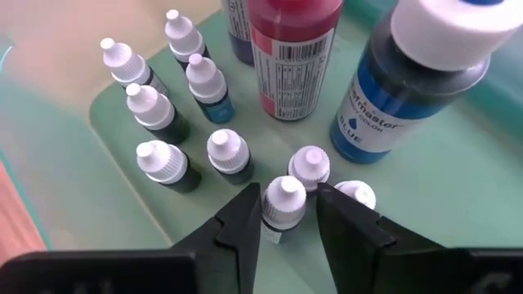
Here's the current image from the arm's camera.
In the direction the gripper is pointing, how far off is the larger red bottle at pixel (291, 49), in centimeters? Something like 1.1 cm.
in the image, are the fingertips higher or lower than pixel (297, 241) The fingertips are higher in the image.
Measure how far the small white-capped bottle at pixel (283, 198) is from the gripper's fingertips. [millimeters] 15 mm from the fingertips.
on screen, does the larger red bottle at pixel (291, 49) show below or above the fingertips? In the image, the larger red bottle at pixel (291, 49) is above the fingertips.
